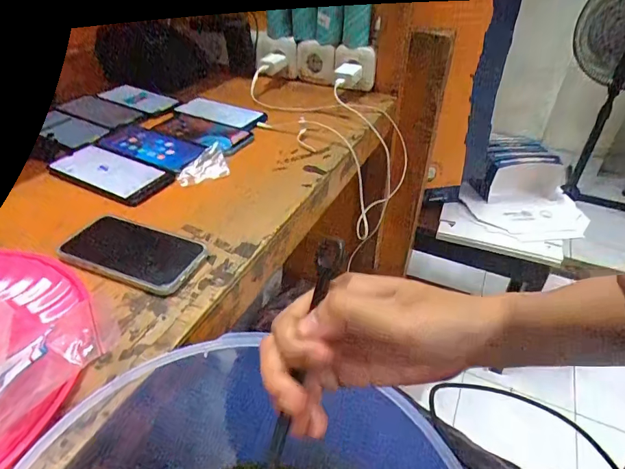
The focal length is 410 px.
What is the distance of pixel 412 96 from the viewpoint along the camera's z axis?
76.4 cm

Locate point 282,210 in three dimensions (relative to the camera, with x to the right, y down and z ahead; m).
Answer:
(-0.038, -0.031, 0.519)

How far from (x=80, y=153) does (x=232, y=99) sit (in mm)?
392

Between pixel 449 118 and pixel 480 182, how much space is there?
0.736ft

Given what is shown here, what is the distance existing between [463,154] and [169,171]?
74.2 centimetres

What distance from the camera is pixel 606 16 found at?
3.442ft

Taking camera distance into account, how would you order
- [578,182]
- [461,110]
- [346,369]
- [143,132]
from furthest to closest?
1. [578,182]
2. [461,110]
3. [143,132]
4. [346,369]

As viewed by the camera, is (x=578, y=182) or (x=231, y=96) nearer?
(x=231, y=96)

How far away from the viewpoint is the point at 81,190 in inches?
20.80

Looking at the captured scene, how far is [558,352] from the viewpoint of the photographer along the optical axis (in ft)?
0.895

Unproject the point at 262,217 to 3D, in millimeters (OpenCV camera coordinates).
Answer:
(-61, -21, 507)

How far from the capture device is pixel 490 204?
1051 millimetres

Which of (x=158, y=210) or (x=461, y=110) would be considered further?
(x=461, y=110)

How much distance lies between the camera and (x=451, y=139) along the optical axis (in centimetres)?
93.3

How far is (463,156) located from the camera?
1.026 m

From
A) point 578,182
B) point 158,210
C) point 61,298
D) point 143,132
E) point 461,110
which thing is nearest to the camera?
point 61,298

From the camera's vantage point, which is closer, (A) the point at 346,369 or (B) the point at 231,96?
(A) the point at 346,369

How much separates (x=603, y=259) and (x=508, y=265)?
0.841 meters

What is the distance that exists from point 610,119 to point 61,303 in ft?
6.097

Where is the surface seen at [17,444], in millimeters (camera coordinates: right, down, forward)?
(-198, 141, 275)

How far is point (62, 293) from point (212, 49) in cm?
65.7

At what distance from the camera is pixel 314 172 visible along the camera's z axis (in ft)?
1.874

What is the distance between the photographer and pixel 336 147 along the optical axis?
632 millimetres
